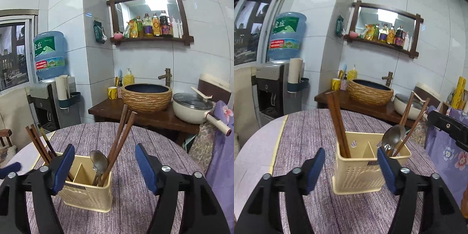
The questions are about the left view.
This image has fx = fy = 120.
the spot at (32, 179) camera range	6 centimeters
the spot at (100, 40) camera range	80 centimeters
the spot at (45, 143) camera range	49 centimeters
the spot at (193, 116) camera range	56 centimeters
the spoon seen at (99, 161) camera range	20 centimeters
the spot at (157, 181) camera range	8 centimeters
